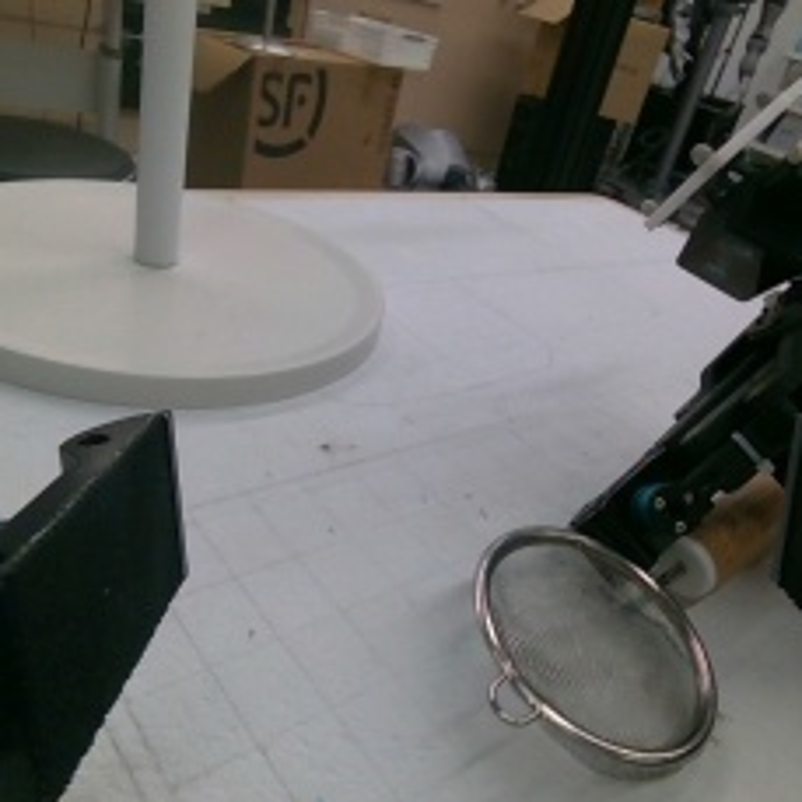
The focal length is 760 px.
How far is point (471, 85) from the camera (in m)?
3.029
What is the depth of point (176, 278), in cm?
33.2
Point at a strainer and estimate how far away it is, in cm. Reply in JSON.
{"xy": [590, 635], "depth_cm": 22.1}
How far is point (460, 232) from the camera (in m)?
0.521
